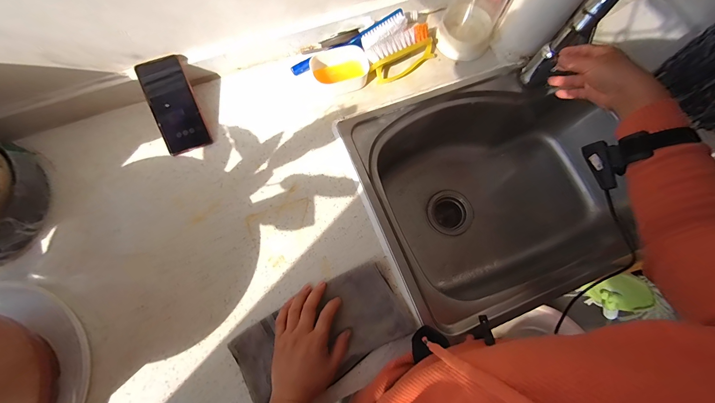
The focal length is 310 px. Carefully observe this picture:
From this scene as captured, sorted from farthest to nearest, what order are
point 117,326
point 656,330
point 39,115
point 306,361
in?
point 39,115
point 117,326
point 306,361
point 656,330

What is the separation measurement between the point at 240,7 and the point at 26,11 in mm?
270

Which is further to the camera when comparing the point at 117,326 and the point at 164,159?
the point at 164,159

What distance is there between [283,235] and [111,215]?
289 mm

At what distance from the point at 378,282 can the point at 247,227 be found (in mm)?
234

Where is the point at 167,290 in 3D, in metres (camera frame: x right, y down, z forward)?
(-0.294, 0.138, 0.472)

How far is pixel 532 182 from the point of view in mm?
740

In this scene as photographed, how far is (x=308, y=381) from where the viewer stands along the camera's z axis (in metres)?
0.401

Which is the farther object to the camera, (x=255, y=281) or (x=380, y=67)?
(x=380, y=67)

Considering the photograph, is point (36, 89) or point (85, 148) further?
point (85, 148)

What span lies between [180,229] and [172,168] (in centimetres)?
11.3

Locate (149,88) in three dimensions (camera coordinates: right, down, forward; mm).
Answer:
(-359, -195, 526)

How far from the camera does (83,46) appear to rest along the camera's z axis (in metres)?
0.466

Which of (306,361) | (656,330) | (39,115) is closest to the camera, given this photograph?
(656,330)

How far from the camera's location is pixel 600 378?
196 millimetres

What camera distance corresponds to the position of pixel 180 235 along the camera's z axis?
0.499 m

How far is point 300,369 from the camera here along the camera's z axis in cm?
40.7

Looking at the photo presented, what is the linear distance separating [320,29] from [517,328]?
1.234 metres

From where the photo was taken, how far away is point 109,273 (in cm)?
47.3

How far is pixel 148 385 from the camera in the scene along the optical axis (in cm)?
43.7

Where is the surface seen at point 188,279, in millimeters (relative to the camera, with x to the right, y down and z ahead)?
(-264, 122, 477)

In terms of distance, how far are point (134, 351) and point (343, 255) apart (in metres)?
0.336

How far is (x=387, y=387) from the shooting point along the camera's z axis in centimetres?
39.6
